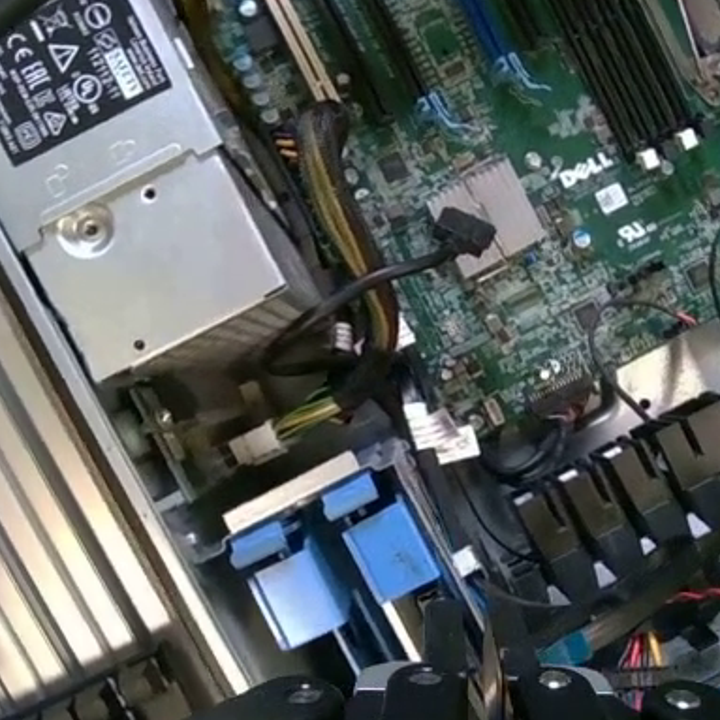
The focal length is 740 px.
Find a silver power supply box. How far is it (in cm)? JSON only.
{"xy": [164, 266], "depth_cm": 21.1}
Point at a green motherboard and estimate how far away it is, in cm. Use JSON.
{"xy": [625, 222], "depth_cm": 36.2}
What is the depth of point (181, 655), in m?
0.388
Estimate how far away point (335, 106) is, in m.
0.283
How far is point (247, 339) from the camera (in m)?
0.275
